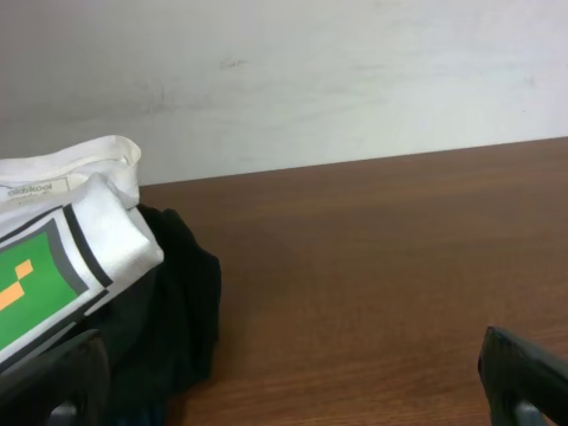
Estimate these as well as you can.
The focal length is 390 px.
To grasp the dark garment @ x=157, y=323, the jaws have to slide left.
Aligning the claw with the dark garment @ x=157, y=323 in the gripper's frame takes 9.8cm to the left and 11.7cm down.
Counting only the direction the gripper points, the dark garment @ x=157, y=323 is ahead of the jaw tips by 13.8cm.
